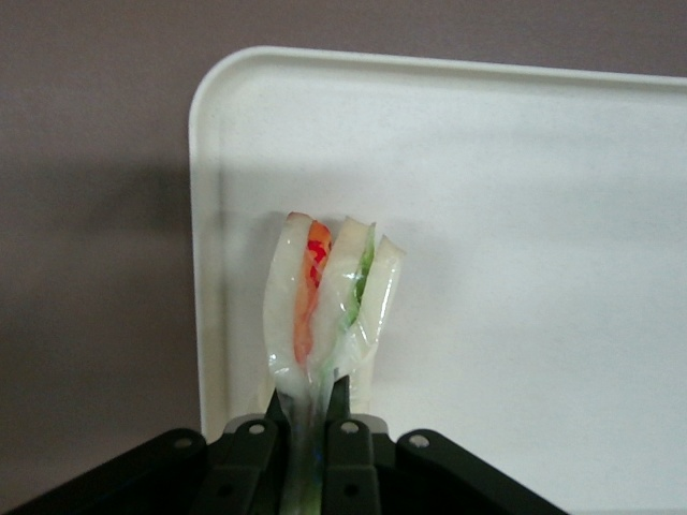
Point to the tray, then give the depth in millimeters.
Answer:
[515, 215], 204 millimeters

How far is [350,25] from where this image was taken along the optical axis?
0.180m

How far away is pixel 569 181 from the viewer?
202 millimetres

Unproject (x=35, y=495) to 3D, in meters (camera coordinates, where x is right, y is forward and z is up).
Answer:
(-0.168, 0.226, -0.126)

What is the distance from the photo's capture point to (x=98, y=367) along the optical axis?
210mm

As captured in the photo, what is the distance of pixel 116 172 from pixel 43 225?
4.3cm

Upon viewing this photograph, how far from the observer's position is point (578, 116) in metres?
0.195

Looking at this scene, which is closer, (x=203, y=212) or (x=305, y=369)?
(x=305, y=369)

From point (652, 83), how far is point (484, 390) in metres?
0.169

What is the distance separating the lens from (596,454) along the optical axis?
0.798 feet

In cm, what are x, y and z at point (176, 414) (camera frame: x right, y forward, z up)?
(-9.0, 21.9, -8.0)

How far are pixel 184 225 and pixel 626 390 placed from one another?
0.254 meters

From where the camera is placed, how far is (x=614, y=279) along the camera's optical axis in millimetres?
216

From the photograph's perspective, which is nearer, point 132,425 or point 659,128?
point 659,128

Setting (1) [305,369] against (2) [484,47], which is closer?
(1) [305,369]

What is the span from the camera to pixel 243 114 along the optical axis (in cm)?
18.3

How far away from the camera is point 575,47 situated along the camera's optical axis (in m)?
0.188
